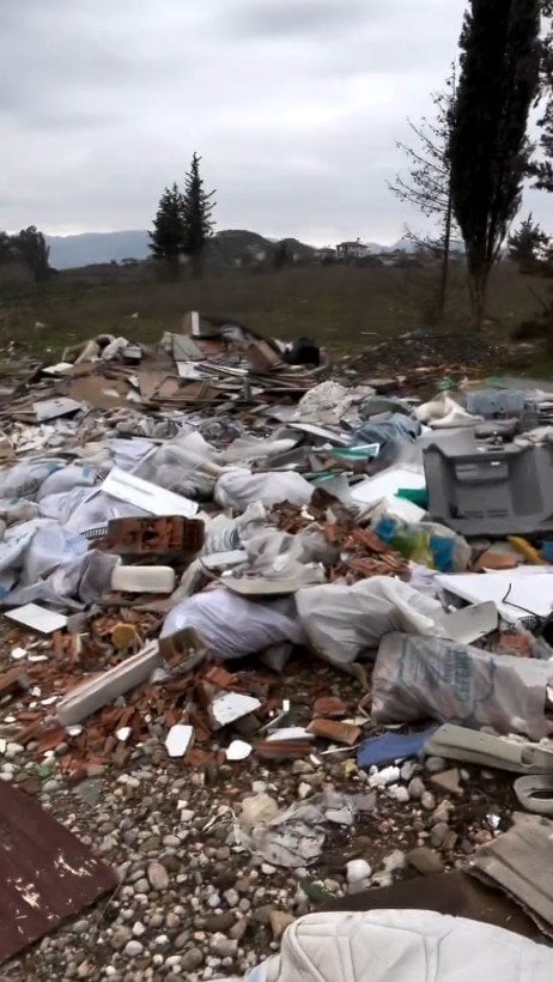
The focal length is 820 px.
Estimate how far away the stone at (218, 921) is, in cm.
216.0
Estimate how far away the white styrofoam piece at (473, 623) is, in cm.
324.8
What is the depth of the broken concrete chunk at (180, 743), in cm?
289.5
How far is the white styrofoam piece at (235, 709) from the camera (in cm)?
298.2
